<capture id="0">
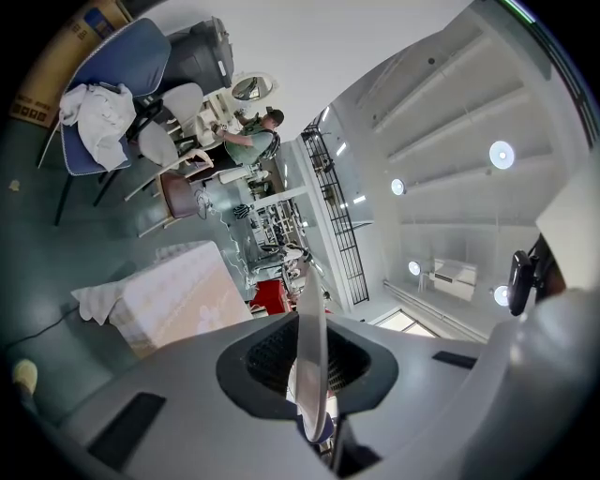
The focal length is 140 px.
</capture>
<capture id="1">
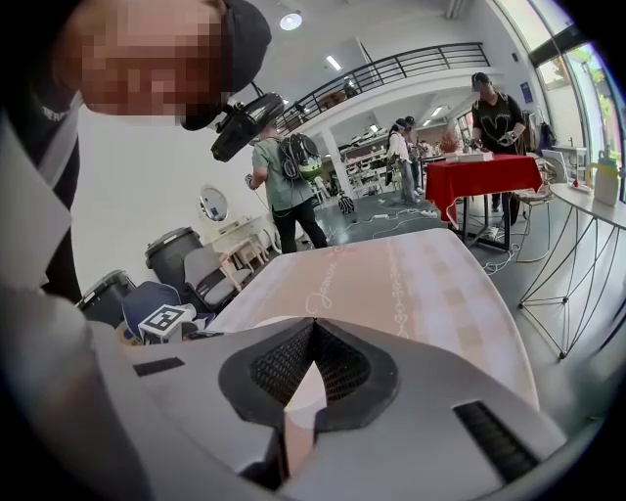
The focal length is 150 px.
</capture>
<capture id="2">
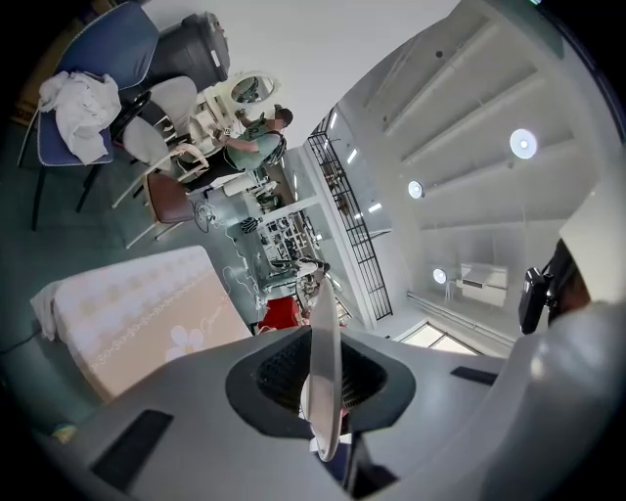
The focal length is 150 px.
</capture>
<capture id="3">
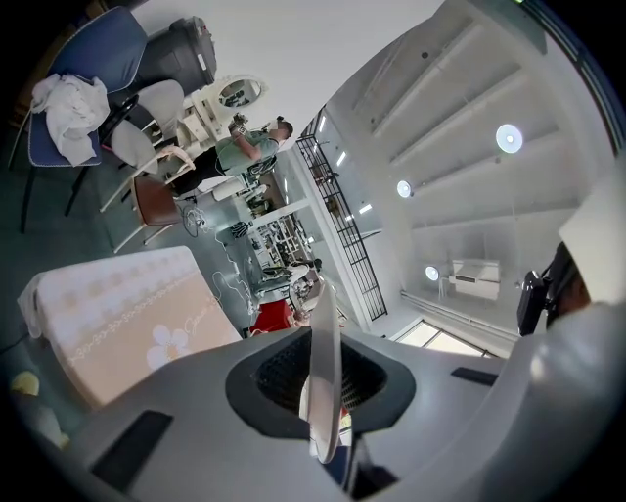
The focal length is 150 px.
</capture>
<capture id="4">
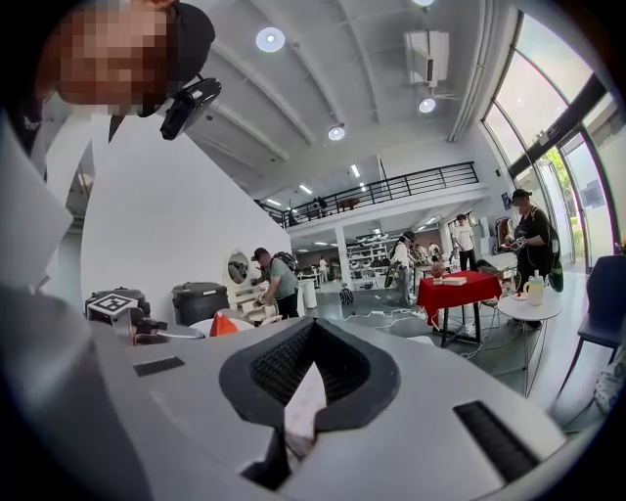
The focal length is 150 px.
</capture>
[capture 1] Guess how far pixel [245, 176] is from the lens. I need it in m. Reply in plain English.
Relative to the camera, pixel [245, 176] sits at a depth of 2.60 m.
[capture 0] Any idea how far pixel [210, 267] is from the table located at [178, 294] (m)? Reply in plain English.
Going straight from pixel [210, 267] to the table located at [178, 294] covers 0.27 m.
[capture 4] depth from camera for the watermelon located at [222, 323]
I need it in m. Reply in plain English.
Relative to the camera, the watermelon located at [222, 323] sits at a depth of 0.17 m.
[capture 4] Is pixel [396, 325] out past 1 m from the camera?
Yes
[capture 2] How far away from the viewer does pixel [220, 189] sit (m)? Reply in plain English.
Along the camera's viewing axis, pixel [220, 189] is 2.64 m out.
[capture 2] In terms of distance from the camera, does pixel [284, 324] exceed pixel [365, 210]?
No
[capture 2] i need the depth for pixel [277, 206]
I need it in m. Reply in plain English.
Along the camera's viewing axis, pixel [277, 206] is 7.67 m out.
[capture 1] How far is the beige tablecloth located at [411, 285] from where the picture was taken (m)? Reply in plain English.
In camera coordinates, the beige tablecloth located at [411, 285] has a depth of 0.24 m.
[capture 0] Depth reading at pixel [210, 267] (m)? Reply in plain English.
Measured from the camera, pixel [210, 267] is 0.64 m away.
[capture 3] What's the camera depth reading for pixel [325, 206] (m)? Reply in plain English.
Pixel [325, 206] appears at a camera distance of 4.84 m.
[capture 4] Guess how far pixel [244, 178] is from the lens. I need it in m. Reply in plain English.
The range from the camera to pixel [244, 178] is 6.84 m.
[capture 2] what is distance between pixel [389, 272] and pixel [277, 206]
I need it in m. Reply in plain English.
The distance from pixel [389, 272] to pixel [277, 206] is 6.37 m.
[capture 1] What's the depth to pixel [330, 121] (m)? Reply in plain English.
Pixel [330, 121] has a depth from the camera of 3.45 m.
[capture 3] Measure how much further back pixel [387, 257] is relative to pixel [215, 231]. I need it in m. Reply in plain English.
The difference in camera distance, pixel [387, 257] minus pixel [215, 231], is 3.21 m.
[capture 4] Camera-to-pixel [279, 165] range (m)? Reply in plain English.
Relative to the camera, pixel [279, 165] sits at a depth of 6.48 m.
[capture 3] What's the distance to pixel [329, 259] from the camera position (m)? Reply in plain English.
Seen from the camera, pixel [329, 259] lies at a depth of 5.39 m.
